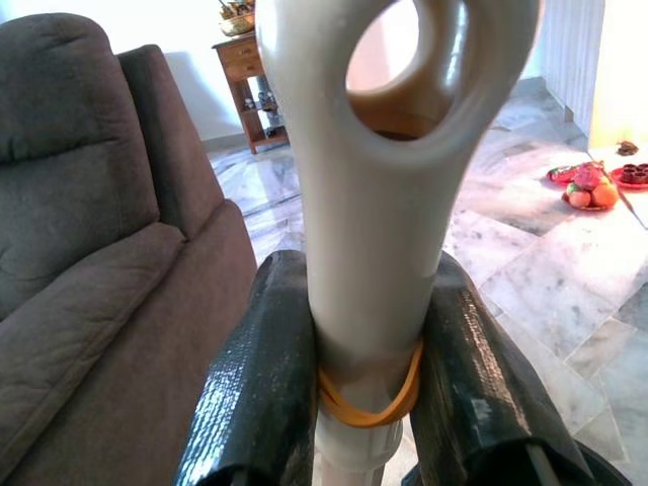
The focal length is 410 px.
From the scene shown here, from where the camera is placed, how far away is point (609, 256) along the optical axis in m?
1.18

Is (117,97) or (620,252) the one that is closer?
(117,97)

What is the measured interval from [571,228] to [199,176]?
45.26 inches

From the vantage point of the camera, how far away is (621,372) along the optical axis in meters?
0.89

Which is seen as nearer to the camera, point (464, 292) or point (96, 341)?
point (464, 292)

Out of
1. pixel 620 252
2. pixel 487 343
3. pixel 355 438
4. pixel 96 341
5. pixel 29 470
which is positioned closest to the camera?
pixel 487 343

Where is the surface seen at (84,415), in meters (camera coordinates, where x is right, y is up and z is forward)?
(-0.342, -0.245, 0.576)

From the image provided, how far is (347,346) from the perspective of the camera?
6.6cm

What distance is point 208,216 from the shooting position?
942 millimetres

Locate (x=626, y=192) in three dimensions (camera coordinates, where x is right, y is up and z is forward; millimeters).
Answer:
(1002, 163, 1379)

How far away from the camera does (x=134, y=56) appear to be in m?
0.83

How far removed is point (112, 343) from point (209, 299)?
0.25 metres

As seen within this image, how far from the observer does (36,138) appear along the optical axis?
783 mm

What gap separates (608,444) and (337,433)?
3.087 feet

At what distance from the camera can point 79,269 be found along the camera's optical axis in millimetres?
763

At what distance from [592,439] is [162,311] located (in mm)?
861

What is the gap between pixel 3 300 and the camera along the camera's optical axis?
0.86 m
